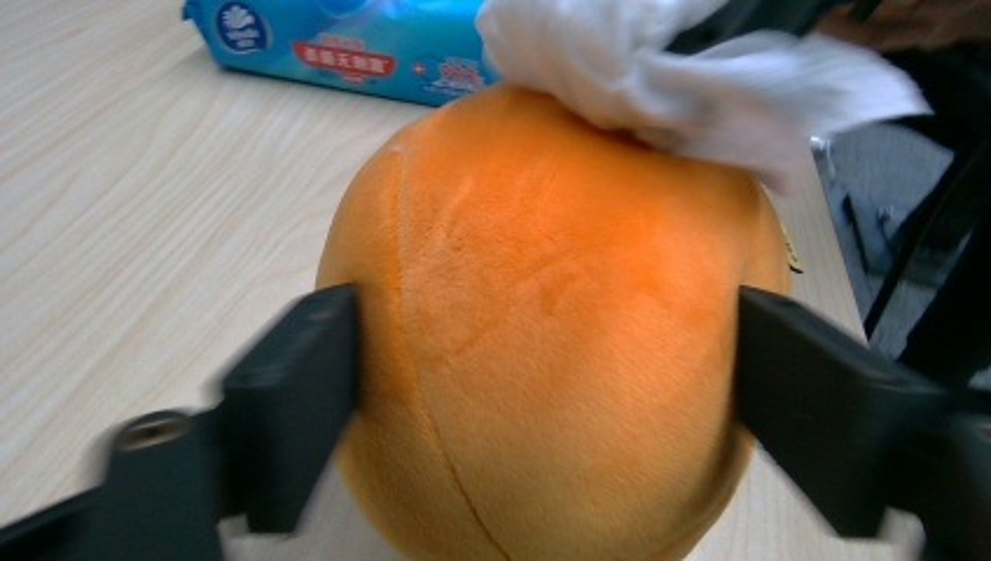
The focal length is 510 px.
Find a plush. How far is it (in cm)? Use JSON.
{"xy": [548, 251], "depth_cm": 8.0}
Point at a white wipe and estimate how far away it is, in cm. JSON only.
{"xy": [730, 104], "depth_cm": 8.5}
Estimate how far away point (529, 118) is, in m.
0.089
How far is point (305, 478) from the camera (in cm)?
6.8
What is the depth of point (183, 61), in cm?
32.4
